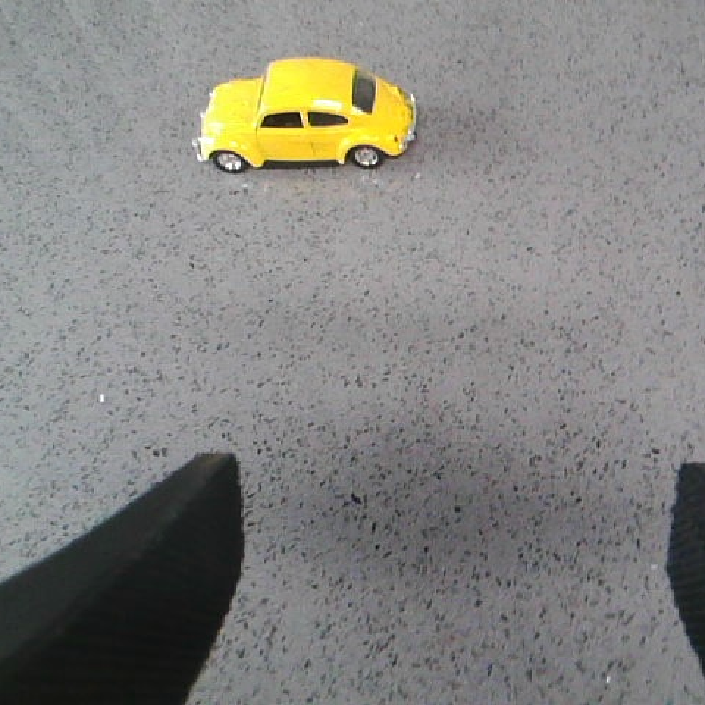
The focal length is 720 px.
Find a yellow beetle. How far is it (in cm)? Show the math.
Location: (315, 109)
Edges: (202, 117), (415, 110)
Apparent span = sqrt((415 - 202)^2 + (117 - 110)^2) = 213 px
True span: about 10.5 cm
Distance = focal length * true span / apparent span = 720 * 10.5 / 213 = 35.5 cm
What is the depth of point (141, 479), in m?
0.291
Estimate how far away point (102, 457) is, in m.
0.297
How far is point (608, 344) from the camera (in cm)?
31.0
